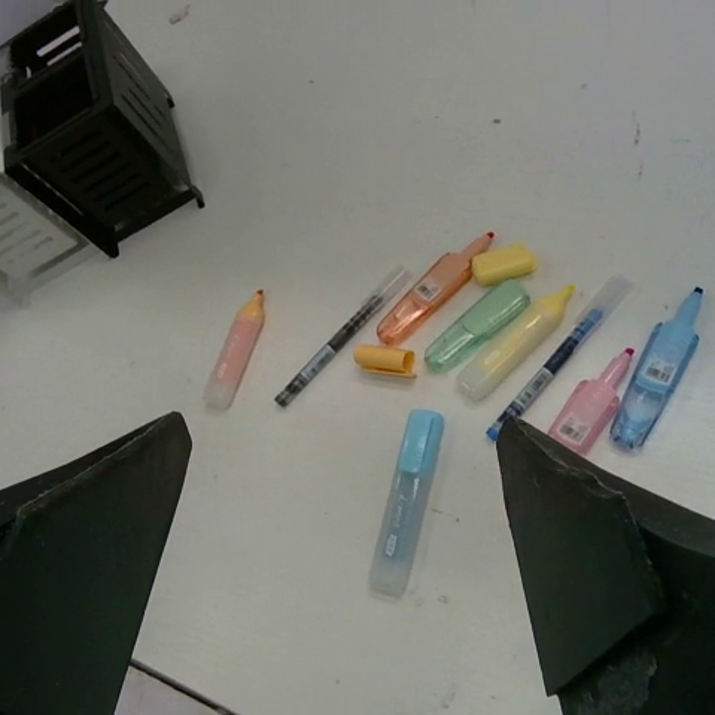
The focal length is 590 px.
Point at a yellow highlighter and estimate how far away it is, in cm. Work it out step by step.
Position in the image: (536, 323)
Edge pixels: (464, 392), (573, 286)
Size in pixels = √((573 - 464)² + (392 - 286)²) = 152 px
Physical size ≈ 10.5 cm
Depth = focal length · physical size / size in pixels = 590 · 10.5 / 152 = 40.8 cm
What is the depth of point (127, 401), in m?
0.49
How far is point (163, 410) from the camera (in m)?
0.48
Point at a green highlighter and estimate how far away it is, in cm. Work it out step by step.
Position in the image: (493, 312)
Edge pixels: (427, 365), (523, 286)
Size in pixels = √((523 - 427)² + (365 - 286)²) = 124 px
Physical size ≈ 8.6 cm
Depth = focal length · physical size / size in pixels = 590 · 8.6 / 124 = 40.9 cm
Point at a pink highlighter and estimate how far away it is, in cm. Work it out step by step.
Position in the image: (593, 402)
Edge pixels: (579, 384), (618, 410)
Size in pixels = √((618 - 579)² + (410 - 384)²) = 47 px
Physical size ≈ 2.7 cm
Depth = focal length · physical size / size in pixels = 590 · 2.7 / 47 = 33.9 cm
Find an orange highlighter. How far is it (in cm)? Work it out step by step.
Position in the image: (450, 271)
Edge pixels: (382, 341), (490, 233)
Size in pixels = √((490 - 382)² + (341 - 233)²) = 153 px
Physical size ≈ 11.6 cm
Depth = focal length · physical size / size in pixels = 590 · 11.6 / 153 = 44.7 cm
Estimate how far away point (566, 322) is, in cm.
39.7
